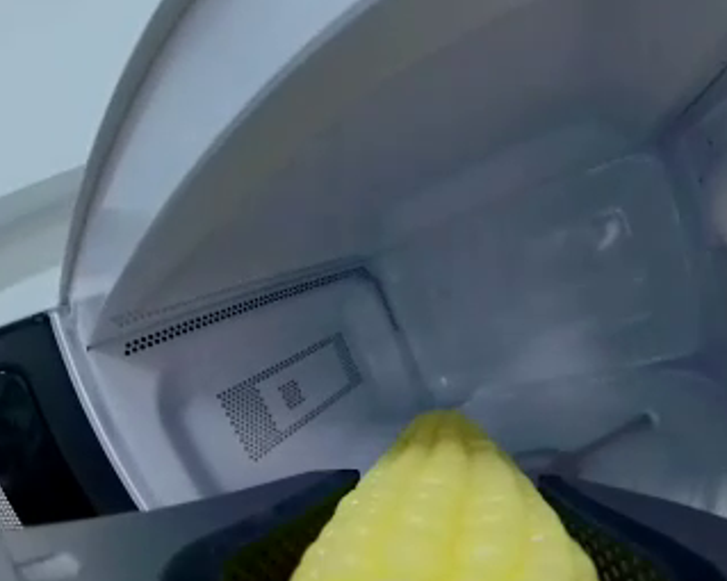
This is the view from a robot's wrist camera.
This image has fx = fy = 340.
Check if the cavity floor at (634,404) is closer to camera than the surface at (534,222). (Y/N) Y.
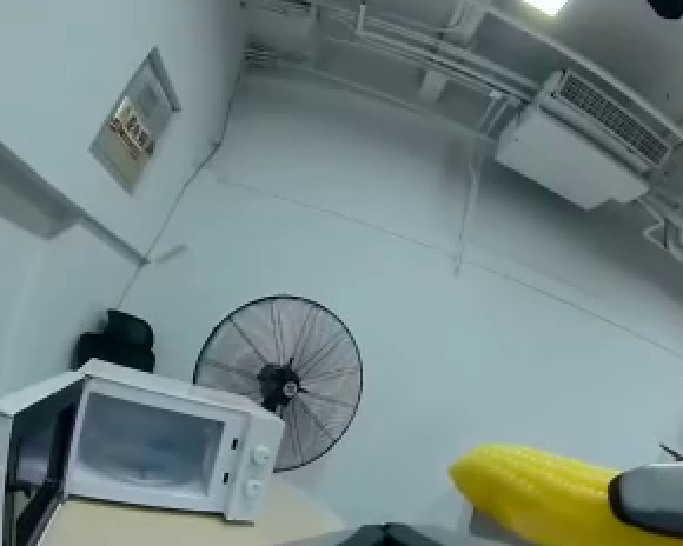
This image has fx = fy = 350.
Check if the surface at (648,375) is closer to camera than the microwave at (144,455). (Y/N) N.
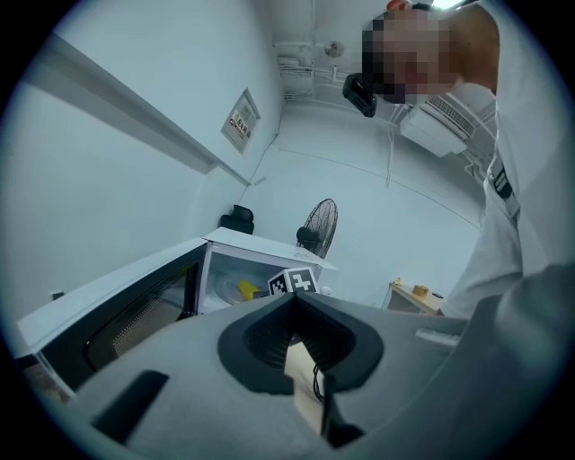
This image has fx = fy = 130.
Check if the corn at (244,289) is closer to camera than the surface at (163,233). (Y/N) Y.
